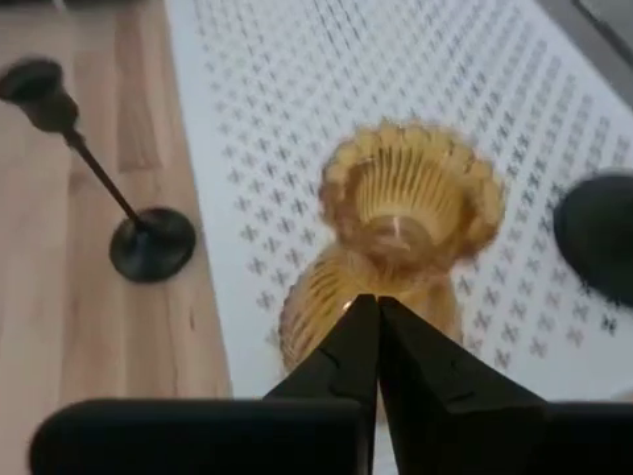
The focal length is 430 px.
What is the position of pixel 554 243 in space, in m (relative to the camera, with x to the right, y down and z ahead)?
(0.102, 0.003, 0.179)

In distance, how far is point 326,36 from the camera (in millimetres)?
245

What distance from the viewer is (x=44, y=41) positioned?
49.2 cm

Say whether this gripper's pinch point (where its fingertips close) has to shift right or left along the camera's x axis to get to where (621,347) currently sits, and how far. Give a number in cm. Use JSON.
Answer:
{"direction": "right", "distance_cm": 10.0}

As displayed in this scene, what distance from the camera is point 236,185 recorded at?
0.197 m

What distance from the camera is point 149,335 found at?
322mm

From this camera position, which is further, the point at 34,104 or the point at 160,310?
the point at 160,310

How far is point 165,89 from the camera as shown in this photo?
17.75 inches

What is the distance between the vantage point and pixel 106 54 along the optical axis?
18.87 inches

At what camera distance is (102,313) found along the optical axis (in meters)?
0.331

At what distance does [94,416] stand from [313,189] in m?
0.163

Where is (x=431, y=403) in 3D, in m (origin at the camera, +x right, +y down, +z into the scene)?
(0.017, 0.024, 0.062)

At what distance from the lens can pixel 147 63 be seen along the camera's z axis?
47.1 centimetres

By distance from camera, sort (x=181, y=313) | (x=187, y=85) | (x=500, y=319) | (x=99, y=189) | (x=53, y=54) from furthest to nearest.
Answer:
(x=53, y=54), (x=99, y=189), (x=181, y=313), (x=187, y=85), (x=500, y=319)

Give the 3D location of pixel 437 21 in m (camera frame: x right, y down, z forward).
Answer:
(0.072, -0.128, 0.252)

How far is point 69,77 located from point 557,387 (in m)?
0.514

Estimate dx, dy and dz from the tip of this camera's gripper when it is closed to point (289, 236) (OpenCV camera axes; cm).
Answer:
(-2.7, -1.9, 7.5)

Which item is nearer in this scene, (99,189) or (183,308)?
(183,308)

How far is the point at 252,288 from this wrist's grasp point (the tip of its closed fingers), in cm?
7.6

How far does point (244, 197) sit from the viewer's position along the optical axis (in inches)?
7.62

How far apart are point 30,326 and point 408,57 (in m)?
0.323

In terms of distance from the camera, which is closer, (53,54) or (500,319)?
(500,319)

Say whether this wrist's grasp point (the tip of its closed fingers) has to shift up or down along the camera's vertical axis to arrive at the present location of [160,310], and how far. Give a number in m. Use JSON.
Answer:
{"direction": "down", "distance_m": 0.036}

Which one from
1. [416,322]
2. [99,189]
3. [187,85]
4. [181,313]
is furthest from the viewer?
[99,189]

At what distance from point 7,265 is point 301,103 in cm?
28.7

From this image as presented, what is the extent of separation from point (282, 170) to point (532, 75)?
0.482ft

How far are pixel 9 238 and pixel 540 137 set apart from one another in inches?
15.69
